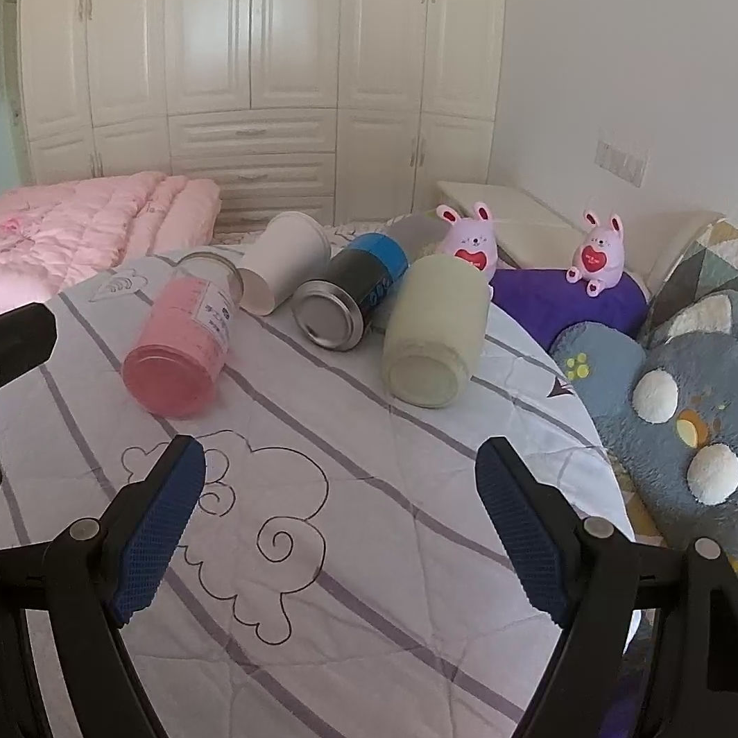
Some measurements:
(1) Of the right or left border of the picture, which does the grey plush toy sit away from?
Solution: left
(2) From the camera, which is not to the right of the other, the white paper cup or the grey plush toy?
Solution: the white paper cup
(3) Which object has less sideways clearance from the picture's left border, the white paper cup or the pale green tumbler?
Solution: the white paper cup
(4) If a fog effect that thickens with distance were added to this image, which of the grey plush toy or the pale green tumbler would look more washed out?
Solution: the grey plush toy
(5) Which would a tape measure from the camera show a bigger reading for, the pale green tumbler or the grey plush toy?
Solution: the grey plush toy
